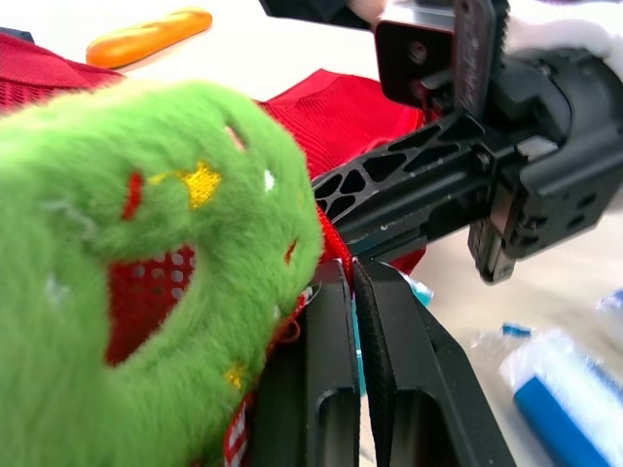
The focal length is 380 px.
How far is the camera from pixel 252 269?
0.060 meters

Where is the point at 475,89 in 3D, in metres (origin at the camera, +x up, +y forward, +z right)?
(0.040, 0.104, 0.044)

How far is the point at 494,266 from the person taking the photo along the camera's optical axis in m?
0.130

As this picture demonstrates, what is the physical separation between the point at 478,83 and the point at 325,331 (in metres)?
0.081

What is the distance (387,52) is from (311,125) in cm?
18.2

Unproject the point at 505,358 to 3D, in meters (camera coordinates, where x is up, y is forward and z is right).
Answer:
(-0.056, 0.174, 0.087)

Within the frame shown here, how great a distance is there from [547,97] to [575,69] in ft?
0.039

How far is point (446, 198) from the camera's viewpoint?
0.107 metres

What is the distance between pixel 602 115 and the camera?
3.80 inches

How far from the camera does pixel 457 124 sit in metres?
0.109

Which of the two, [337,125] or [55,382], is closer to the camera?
[55,382]

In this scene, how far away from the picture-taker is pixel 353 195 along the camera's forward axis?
0.106 metres

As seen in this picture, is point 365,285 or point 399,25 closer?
point 365,285

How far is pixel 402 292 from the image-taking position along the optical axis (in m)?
0.073

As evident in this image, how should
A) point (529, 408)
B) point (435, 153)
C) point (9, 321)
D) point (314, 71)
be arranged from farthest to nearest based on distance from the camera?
point (314, 71), point (529, 408), point (435, 153), point (9, 321)

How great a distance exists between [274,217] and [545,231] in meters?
0.083

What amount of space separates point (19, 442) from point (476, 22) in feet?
0.397

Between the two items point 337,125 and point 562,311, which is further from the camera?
point 337,125

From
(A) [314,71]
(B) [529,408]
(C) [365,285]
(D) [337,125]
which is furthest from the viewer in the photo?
(A) [314,71]

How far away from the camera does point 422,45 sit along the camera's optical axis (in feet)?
0.442

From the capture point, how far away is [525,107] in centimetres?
9.9

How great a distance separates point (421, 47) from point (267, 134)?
0.332 ft

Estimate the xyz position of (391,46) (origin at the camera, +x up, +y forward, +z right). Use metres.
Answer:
(0.073, 0.144, 0.030)
